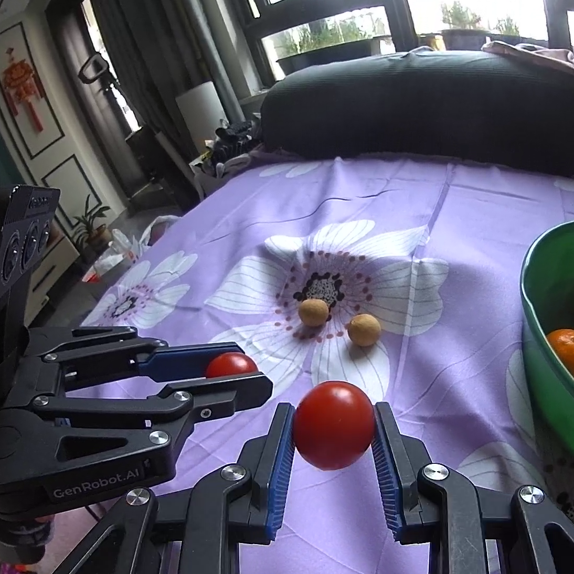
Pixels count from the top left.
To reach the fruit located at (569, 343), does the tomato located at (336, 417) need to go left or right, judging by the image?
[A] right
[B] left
[A]
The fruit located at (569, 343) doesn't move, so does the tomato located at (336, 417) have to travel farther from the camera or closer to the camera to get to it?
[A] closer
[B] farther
[B]
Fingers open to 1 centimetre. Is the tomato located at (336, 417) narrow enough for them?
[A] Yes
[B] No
[B]
